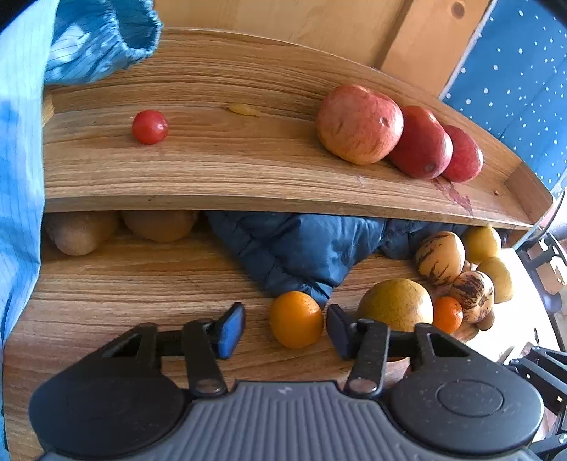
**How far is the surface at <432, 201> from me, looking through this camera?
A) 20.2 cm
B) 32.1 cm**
A) 20.2 cm

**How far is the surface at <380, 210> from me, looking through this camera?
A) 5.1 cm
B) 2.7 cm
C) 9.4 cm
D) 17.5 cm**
D) 17.5 cm

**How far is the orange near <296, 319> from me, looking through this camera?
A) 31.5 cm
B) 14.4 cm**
B) 14.4 cm

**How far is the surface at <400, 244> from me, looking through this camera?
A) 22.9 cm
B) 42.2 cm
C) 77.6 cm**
A) 22.9 cm

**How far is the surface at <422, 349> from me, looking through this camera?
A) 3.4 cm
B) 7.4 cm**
B) 7.4 cm

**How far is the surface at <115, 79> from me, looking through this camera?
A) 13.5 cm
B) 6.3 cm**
A) 13.5 cm

